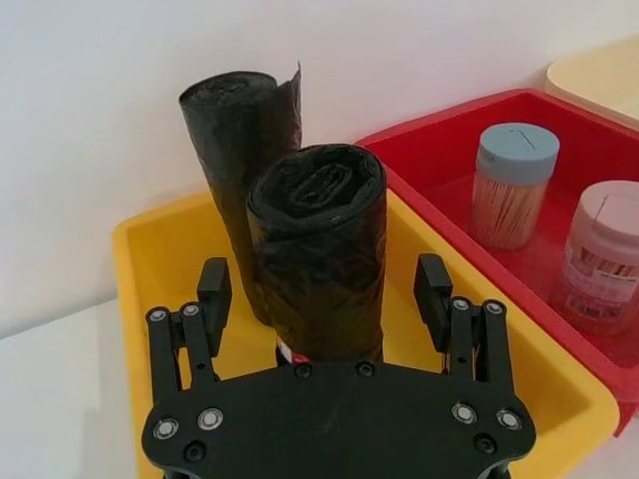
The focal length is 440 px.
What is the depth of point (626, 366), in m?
0.246
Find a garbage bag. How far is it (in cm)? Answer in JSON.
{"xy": [241, 115], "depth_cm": 20.1}
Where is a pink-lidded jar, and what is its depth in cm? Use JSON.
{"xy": [616, 247], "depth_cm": 22.2}
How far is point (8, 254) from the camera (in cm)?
29.4
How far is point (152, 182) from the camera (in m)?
0.310
